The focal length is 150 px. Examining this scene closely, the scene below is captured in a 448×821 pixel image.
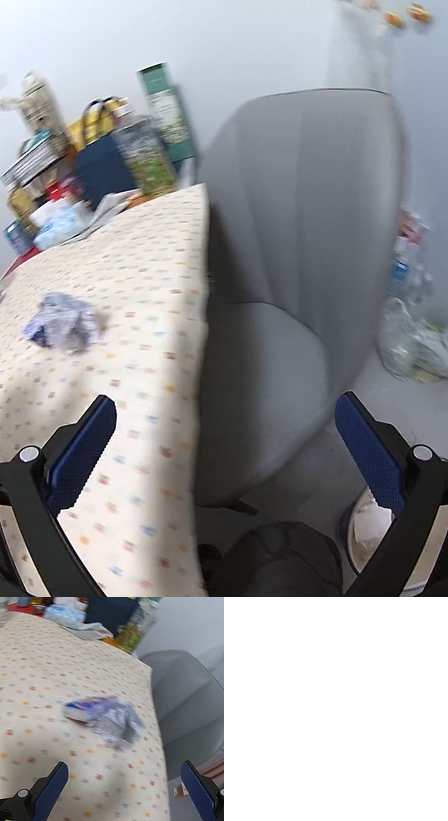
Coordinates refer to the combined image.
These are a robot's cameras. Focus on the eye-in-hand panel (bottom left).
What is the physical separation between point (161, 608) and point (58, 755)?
958 millimetres

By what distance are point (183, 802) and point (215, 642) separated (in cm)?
142.4

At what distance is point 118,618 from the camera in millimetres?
502

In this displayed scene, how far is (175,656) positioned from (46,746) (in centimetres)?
58.3

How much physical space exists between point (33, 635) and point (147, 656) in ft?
1.427

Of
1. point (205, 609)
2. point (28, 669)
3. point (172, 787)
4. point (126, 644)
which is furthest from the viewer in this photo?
point (172, 787)

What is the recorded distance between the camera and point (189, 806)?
3.461 ft

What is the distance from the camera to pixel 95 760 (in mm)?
190

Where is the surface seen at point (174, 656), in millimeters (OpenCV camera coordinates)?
(259, -230, 553)

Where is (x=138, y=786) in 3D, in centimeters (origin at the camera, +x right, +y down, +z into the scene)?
(3.8, 11.2, 19.2)

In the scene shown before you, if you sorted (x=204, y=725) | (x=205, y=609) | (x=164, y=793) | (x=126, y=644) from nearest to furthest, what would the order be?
(x=164, y=793) < (x=204, y=725) < (x=126, y=644) < (x=205, y=609)

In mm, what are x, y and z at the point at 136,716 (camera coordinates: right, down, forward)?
(36, 11, 215)

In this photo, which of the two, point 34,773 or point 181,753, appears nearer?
point 34,773

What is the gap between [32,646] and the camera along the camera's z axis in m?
0.282

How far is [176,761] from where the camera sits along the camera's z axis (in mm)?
459

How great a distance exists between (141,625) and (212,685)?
1.174 feet

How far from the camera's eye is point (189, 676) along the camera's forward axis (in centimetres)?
52.9

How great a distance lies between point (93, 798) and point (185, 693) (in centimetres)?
52.1

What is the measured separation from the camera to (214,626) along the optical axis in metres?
0.743

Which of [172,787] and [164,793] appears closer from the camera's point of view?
[164,793]

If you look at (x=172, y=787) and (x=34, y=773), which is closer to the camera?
(x=34, y=773)

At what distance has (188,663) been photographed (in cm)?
53.8

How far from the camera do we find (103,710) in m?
0.201
